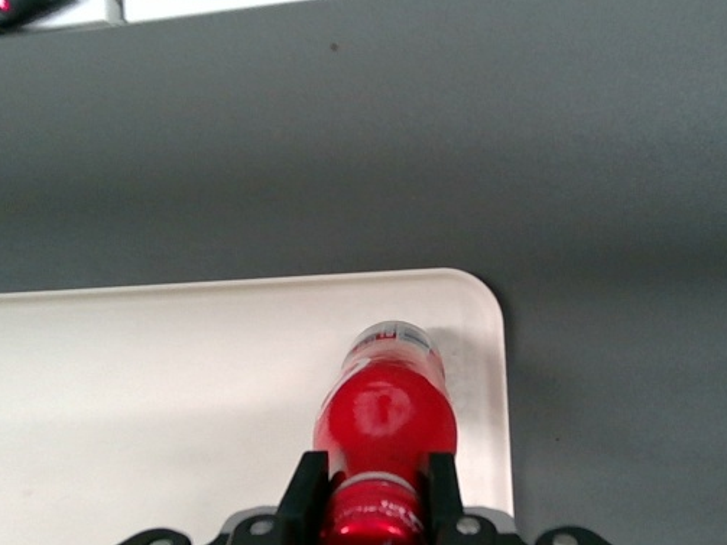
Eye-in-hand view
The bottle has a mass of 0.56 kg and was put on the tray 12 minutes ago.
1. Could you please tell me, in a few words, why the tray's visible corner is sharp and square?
It's actually rounded.
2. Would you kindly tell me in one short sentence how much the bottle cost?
I'm sorry, but I can't tell the price from the photo.
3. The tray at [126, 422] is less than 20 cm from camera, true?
No
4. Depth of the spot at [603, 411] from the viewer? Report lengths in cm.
~31.4 cm
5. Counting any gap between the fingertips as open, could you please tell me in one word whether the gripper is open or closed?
Open
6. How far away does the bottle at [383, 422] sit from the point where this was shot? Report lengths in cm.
~15.5 cm
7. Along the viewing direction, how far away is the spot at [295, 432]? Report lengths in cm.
~33.7 cm
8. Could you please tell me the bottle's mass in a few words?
It's 0.56 kg.
